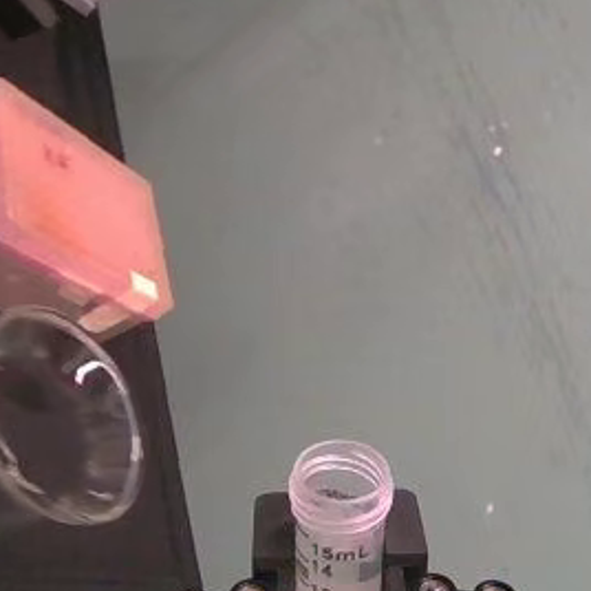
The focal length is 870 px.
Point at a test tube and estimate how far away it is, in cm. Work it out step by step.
Pixel: (340, 479)
Edge pixels: (296, 567), (380, 567)
Apparent size = 380 - 296 = 84 px
True size ~ 1.4 cm
Distance from the camera = focal length * true size / apparent size = 870 * 1.4 / 84 = 14.5 cm
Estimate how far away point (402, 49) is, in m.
0.948
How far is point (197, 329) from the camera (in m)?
0.946
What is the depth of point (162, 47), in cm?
114.2
